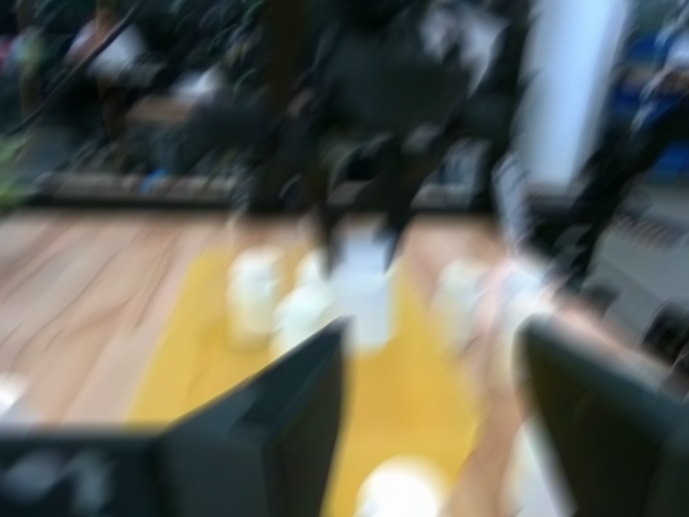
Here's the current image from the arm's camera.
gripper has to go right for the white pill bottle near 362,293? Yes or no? no
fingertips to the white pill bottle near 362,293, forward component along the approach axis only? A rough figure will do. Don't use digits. seventeen centimetres
